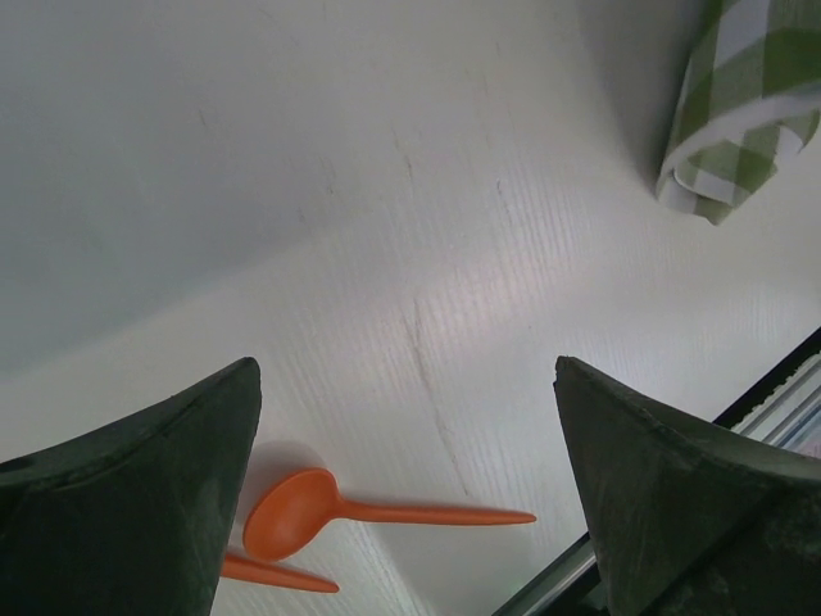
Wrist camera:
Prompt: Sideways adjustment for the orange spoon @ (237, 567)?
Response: 2.7in left.

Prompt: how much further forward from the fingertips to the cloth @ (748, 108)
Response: 4.7in.

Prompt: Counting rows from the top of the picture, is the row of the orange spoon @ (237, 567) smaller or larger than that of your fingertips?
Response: Larger.

